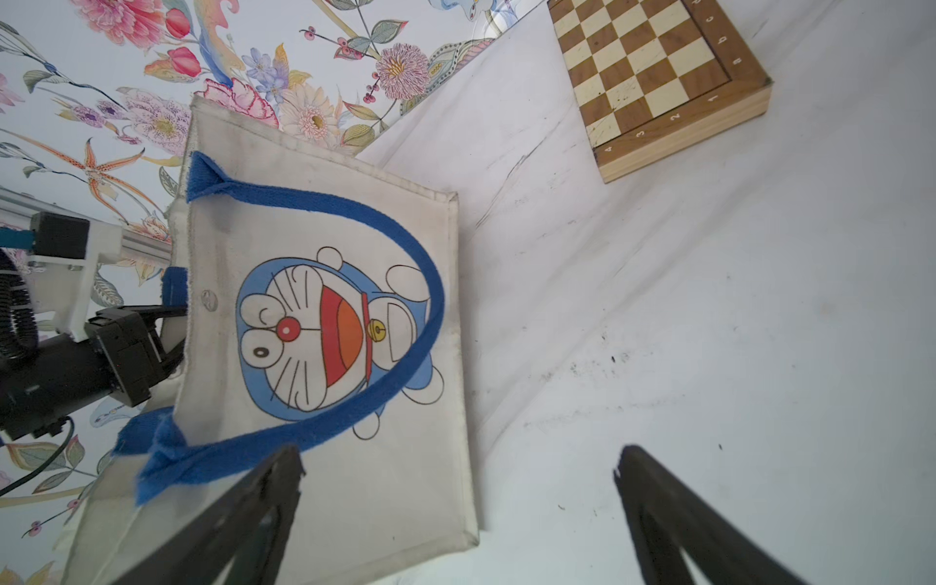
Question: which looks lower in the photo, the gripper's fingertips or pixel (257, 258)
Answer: The gripper's fingertips.

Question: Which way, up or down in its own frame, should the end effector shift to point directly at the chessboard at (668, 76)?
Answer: Up.

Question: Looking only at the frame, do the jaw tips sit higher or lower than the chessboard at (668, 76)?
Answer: Lower.

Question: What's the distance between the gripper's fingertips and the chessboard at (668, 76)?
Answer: 13.1 in.

